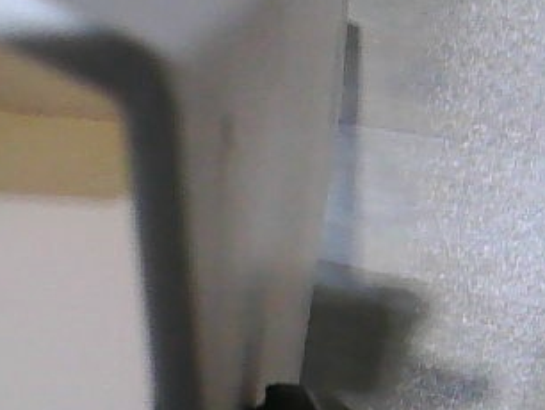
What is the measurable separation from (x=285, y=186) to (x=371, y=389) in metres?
0.70

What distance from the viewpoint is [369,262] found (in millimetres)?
798

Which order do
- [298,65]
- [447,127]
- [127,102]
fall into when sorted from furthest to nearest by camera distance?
[447,127] > [298,65] > [127,102]

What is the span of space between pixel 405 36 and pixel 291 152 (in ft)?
2.24

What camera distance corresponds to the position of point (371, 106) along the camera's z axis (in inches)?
31.38

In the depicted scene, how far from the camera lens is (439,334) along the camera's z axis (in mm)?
783

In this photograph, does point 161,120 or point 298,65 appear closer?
point 161,120

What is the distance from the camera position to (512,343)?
0.77 meters

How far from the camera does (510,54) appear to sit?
2.512 feet

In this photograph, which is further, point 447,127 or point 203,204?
point 447,127

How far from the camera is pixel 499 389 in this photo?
77.1 centimetres

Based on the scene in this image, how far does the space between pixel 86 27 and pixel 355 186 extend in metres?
0.75

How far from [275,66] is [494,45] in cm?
71.1

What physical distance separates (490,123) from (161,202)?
74.0 cm

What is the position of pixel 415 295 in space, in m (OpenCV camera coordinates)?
(0.127, 0.080, 0.789)

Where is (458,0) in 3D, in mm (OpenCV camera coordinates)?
(159, -176, 776)

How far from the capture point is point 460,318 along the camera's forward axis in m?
0.78

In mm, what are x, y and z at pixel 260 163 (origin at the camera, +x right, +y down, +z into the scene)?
(-1, -5, 96)

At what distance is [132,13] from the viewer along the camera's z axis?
0.06 m

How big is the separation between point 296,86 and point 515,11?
27.34 inches

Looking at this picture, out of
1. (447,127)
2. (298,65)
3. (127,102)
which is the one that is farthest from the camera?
(447,127)

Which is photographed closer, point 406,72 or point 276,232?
point 276,232

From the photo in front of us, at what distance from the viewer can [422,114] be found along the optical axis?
78.5cm
